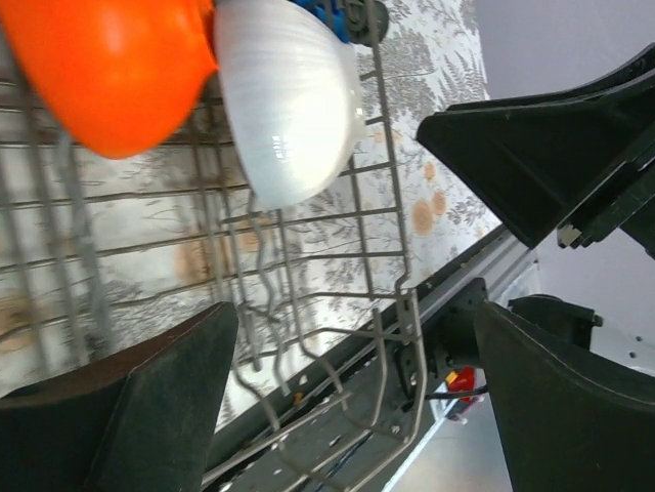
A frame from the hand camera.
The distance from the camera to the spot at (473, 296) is 53 centimetres.
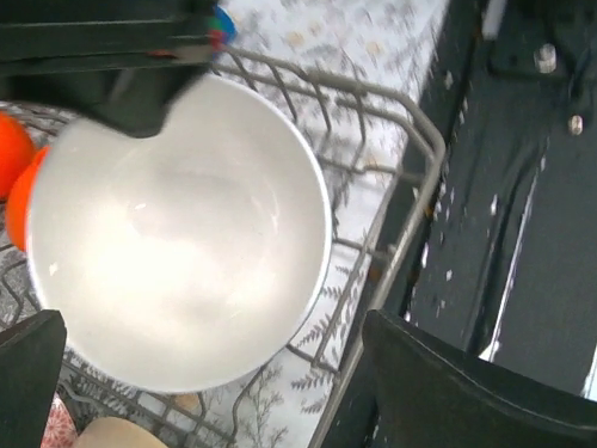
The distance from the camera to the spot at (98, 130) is 20 centimetres.
